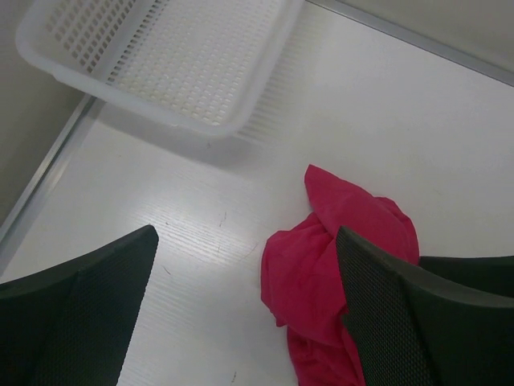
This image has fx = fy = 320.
In image terms, to be aligned with the gripper, the red cloth seen at column 300, row 277 must travel to the left.
from the camera's view, the red cloth seen at column 300, row 277 is, relative to the white perforated basket seen at column 186, row 63, on the right.
In this shot, the vertical image direction of the white perforated basket seen at column 186, row 63 with respect to the red cloth seen at column 300, row 277 is up.
